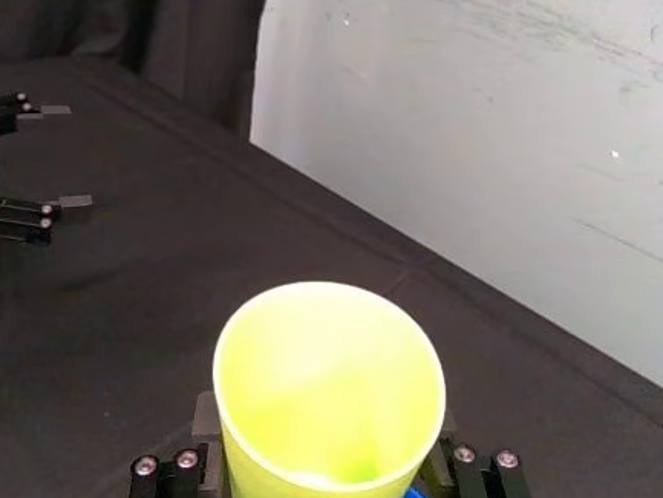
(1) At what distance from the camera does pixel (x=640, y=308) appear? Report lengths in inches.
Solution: About 27.6 in.
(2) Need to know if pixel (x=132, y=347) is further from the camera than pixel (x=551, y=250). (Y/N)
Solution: N.
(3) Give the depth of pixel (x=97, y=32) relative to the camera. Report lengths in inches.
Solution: About 30.9 in.
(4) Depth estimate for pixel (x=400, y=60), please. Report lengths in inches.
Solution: About 31.7 in.
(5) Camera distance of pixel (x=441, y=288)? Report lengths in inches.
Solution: About 19.6 in.
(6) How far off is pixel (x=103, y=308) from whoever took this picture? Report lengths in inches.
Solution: About 16.5 in.
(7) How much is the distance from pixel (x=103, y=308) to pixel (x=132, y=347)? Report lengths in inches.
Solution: About 1.7 in.
